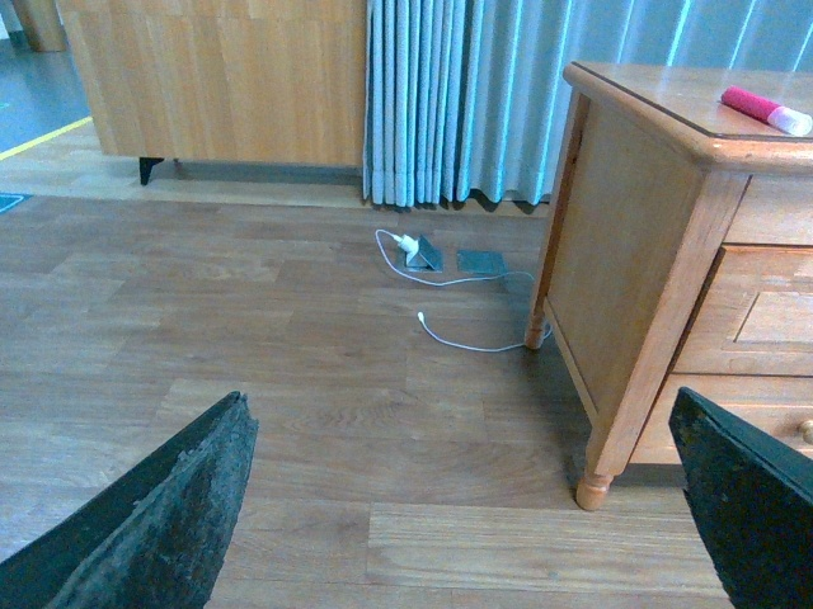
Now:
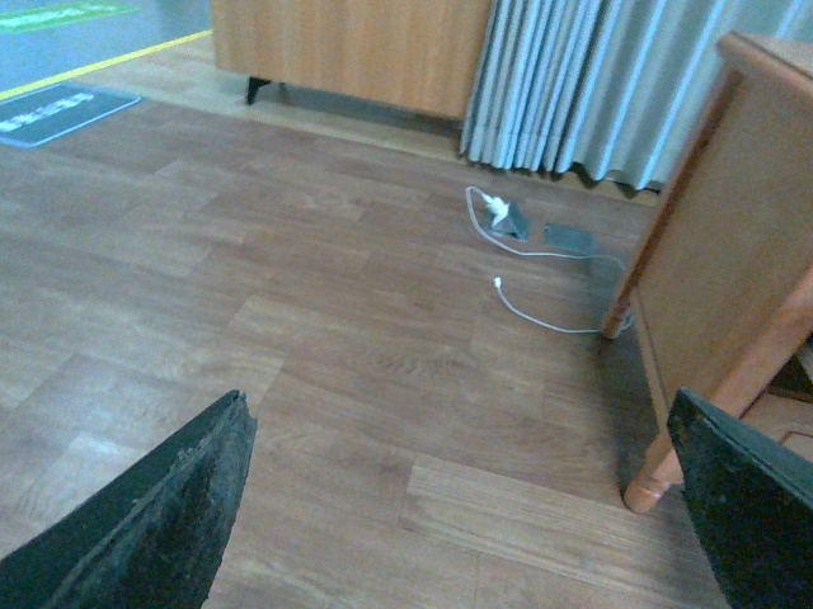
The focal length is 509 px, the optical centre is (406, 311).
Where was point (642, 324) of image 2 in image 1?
[558, 330]
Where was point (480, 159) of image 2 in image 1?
[384, 201]
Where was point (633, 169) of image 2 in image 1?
[525, 186]
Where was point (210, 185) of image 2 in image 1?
[114, 274]
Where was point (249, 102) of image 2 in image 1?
[144, 182]
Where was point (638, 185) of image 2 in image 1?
[533, 201]
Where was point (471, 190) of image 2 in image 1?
[380, 233]
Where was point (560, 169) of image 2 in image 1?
[460, 197]
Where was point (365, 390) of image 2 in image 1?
[309, 450]
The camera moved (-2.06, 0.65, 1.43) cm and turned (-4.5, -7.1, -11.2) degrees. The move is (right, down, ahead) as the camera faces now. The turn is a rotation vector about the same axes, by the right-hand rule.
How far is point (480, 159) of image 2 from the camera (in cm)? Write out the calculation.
Match in image 1: (384, 201)
Lens distortion: small
With the camera's turn undone = (384, 201) rotated by (4.5, 7.1, 11.2) degrees = (473, 162)
Parallax in x = 473 - 480 = -7 px, too small to triangulate
Depth ~ 155.0 cm
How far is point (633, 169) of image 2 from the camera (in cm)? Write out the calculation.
Match in image 1: (525, 186)
Lens distortion: small
With the camera's turn undone = (525, 186) rotated by (4.5, 7.1, 11.2) degrees = (625, 171)
Parallax in x = 625 - 633 = -8 px, too small to triangulate
Depth ~ 155.5 cm
